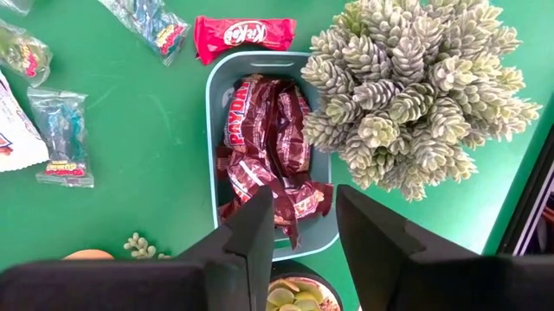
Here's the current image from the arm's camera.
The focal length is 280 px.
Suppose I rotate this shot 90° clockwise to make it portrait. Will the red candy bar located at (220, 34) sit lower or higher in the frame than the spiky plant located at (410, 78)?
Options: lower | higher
higher
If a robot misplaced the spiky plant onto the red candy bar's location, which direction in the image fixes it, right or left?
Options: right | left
right
